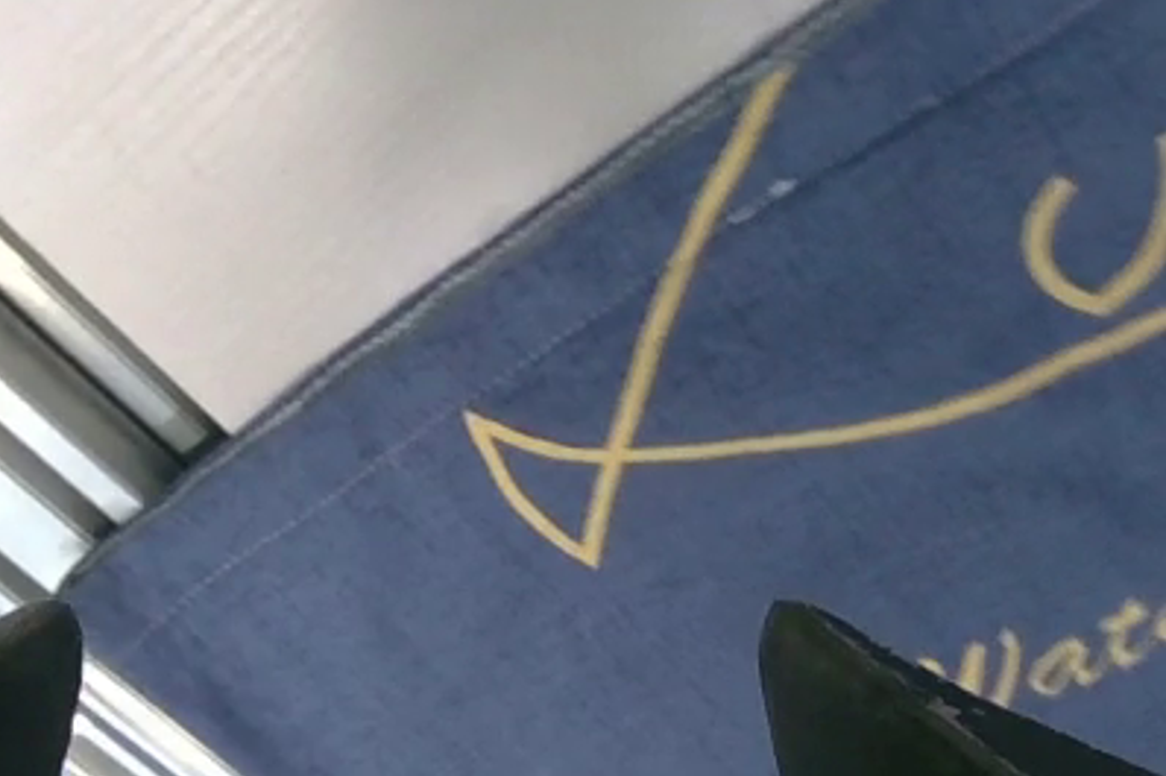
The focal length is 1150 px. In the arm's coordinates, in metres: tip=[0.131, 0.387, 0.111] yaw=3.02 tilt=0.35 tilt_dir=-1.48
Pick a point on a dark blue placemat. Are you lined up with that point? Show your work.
Dark blue placemat: pixel (962, 332)
Spot straight below the gripper: (458, 321)
Gap right in the image ≈ 0.097 m
Gap up in the image ≈ 0.003 m
Image right, in the arm's axes = (cos(yaw), sin(yaw)) = (cos(3.02), sin(3.02)) = (-0.993, 0.121)
Image up, in the arm's axes = (-sin(yaw), cos(yaw)) = (-0.121, -0.993)
Move = gap right · image right + gap up · image up = 0.097 · (-0.993, 0.121) + 0.003 · (-0.121, -0.993) = (-0.097, 0.009) m
New position = tip + move = (0.131, 0.387) + (-0.097, 0.009) = (0.034, 0.396) m
Distance to move = √((-0.097)² + 0.009²) = 0.097 m
Lined up (within 0.02 m)? 0.097 ≥ 0.02, so no
